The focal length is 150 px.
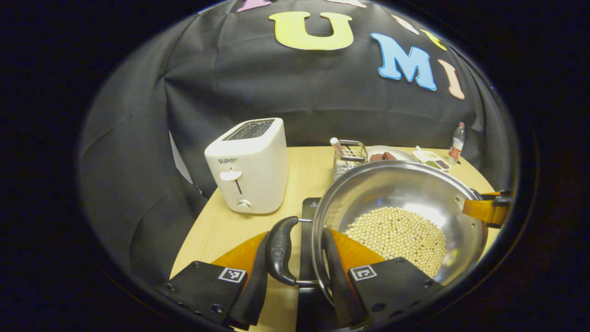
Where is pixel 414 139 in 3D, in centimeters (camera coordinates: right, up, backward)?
(59.2, 16.0, -53.9)

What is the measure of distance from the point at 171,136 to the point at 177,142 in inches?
2.01

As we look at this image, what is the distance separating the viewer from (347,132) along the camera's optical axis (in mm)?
555

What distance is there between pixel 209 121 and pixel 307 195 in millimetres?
524

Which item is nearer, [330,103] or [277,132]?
[277,132]

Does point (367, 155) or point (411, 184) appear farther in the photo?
point (367, 155)

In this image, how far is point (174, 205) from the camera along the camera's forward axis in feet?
1.502

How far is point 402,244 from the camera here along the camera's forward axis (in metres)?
0.150

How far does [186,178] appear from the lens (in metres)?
0.620

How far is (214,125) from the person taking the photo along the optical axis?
1.758 ft

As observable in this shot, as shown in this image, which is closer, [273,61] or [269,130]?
[269,130]

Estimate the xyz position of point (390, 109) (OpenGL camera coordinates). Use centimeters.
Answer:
(40.0, 28.1, -47.9)

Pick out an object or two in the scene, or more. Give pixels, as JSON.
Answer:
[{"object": "cooktop", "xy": [308, 216]}]

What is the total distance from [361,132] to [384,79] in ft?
0.974

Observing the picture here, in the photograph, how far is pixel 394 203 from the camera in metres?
0.226

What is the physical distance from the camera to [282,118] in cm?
53.1

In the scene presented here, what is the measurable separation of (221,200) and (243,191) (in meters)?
0.147

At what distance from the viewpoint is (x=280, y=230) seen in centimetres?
12.1
